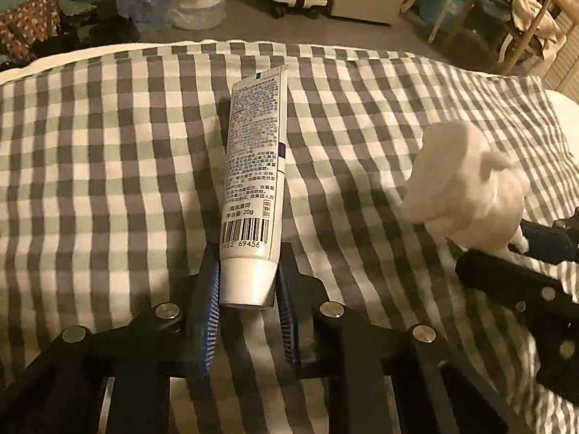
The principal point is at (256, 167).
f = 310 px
Tell me the x, y and z of the white tube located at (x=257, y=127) as seen from the camera, in inches, with x right, y down, z forward.

(0.2, -0.8, 5.1)

